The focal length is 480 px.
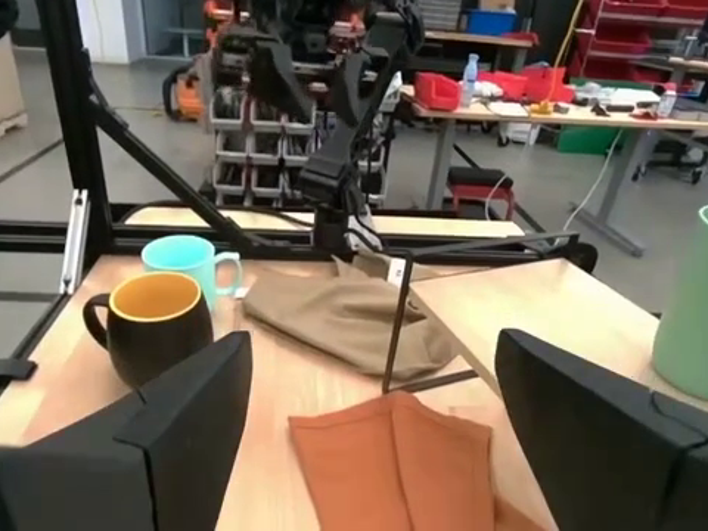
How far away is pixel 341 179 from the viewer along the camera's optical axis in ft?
2.275

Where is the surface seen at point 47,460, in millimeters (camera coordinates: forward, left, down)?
(40, 27, 17)

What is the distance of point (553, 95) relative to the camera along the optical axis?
2.452m

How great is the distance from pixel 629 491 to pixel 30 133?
4.677 metres

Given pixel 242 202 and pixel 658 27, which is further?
pixel 658 27

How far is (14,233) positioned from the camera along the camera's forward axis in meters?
0.709

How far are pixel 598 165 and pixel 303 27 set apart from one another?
4446mm

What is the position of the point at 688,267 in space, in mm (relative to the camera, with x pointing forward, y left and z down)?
(334, -226, 1)

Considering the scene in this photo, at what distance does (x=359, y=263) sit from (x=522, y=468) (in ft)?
1.233

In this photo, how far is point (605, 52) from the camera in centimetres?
419.3

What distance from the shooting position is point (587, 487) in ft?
0.251

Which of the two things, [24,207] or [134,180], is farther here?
[134,180]

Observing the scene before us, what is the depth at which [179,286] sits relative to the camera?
489 mm

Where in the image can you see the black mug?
[155, 317]

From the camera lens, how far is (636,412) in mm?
68

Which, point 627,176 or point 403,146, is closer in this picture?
point 627,176

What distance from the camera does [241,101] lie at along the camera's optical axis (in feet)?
7.031

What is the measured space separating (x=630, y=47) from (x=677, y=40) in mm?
417
